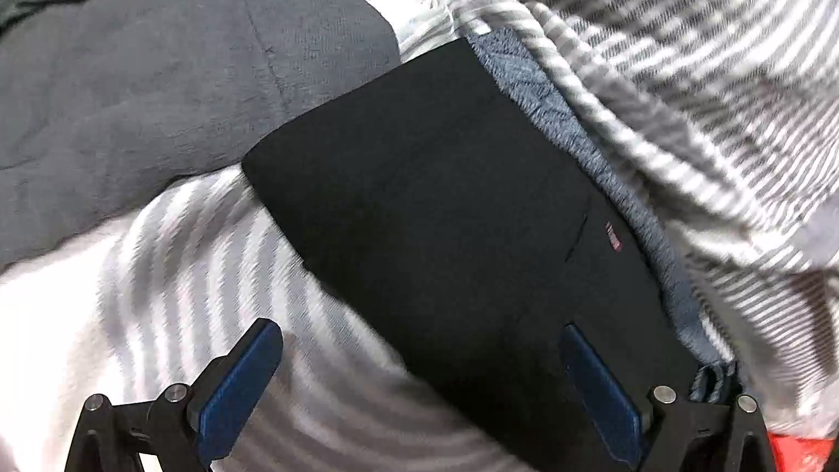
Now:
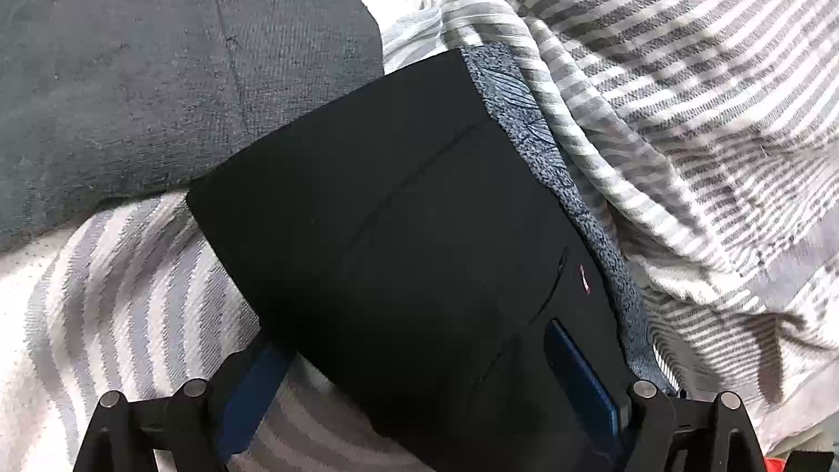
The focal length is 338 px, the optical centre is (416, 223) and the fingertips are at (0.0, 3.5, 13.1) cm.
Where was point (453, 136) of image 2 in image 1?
[465, 110]
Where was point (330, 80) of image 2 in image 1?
[355, 74]
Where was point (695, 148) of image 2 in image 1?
[707, 100]
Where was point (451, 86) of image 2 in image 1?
[462, 69]
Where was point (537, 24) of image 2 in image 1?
[538, 7]
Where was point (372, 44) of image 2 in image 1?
[389, 41]
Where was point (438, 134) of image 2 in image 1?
[455, 109]
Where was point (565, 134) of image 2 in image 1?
[580, 104]
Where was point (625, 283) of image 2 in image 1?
[658, 243]
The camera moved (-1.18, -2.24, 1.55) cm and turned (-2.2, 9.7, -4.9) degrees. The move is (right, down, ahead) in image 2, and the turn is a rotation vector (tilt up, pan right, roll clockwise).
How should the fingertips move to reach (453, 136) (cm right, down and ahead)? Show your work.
In image 1: (465, 110)
Lens distortion: too large to triangulate
Estimated depth: about 14.2 cm
Right of the camera: about 1.6 cm
Down from the camera: about -3.8 cm
Offset = (right, down, depth) - fingertips = (1.6, -3.8, 14.2) - (0.0, 3.5, 13.1) = (1.6, -7.3, 1.1) cm
Would the fingertips close on that exact spot? no
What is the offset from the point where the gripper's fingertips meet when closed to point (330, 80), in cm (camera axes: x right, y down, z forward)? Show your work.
In image 1: (355, 74)
Lens distortion: small
Corrected for the turn = (355, 74) rotated by (2.2, -9.7, 4.9) degrees = (306, 44)
Shift in y = 44 - 80 = -36 px
Pixels from centre = 44 - 223 = -179 px
Depth = (focal length * move down - pixels from centre * move ahead) / shift = (338 * (-2.24) - (-179) * 1.55) / (-36) = (-757.12 - (-277.45)) / (-36) = -479.67 / (-36) = 13.3 cm
Right of the camera: about -3.7 cm
Down from the camera: about -6.1 cm
Offset = (right, down, depth) - fingertips = (-3.7, -6.1, 13.3) - (0.0, 3.5, 13.1) = (-3.7, -9.6, 0.2) cm
Would the fingertips close on that exact spot? no
